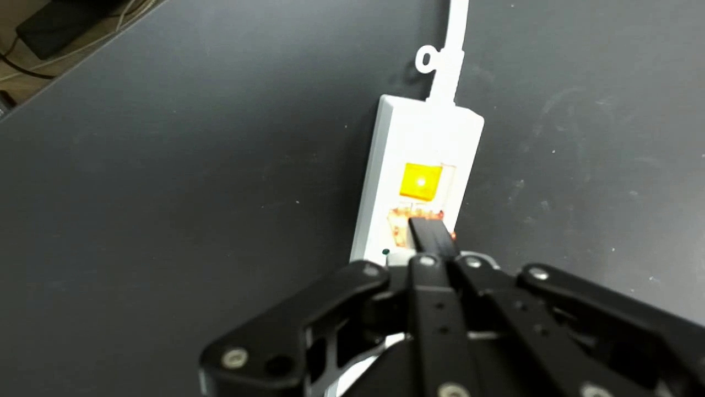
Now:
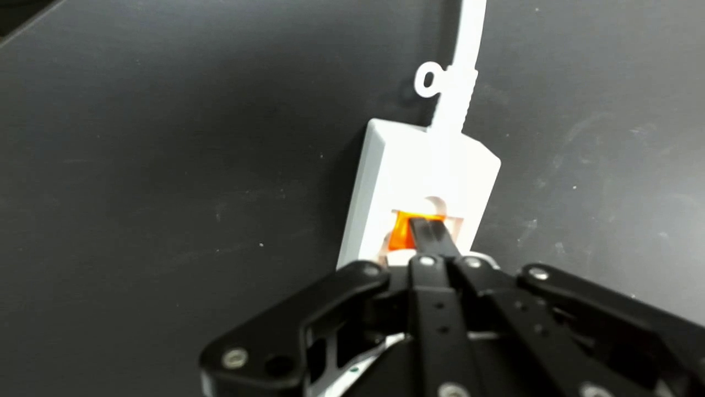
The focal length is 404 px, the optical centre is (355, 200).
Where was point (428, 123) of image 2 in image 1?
[427, 95]
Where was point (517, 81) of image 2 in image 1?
[500, 62]
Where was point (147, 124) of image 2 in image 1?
[210, 101]
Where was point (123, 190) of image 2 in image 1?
[189, 155]
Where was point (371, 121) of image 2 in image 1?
[382, 97]
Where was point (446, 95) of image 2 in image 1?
[440, 71]
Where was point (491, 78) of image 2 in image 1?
[478, 60]
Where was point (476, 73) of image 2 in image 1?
[463, 53]
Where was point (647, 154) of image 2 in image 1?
[613, 122]
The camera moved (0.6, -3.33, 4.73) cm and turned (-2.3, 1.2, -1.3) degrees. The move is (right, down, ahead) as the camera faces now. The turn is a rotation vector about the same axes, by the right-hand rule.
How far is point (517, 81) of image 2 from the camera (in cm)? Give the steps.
In image 1: (500, 62)
Lens distortion: small
Corrected for the turn = (500, 62) rotated by (2.3, -1.2, 1.3) degrees = (496, 48)
Disparity in y = 48 - 81 = -33 px
Pixels from centre = 48 - 200 = -152 px
Depth = (focal length * move down - pixels from centre * move ahead) / disparity = (404 * (-3.33) - (-152) * 4.73) / (-33) = (-1345.32 - (-718.96)) / (-33) = -626.36 / (-33) = 19.0 cm
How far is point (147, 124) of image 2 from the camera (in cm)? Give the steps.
In image 1: (210, 101)
Lens distortion: small
Corrected for the turn = (210, 101) rotated by (2.3, -1.2, 1.3) degrees = (201, 79)
Disparity in x = 201 - 147 = 54 px
Pixels from centre = 201 - 355 = -154 px
Depth = (focal length * move right - pixels from centre * move ahead) / disparity = (404 * 0.6 - (-154) * 4.73) / 54 = (242.4 - (-728.42)) / 54 = 970.82 / 54 = 18.0 cm
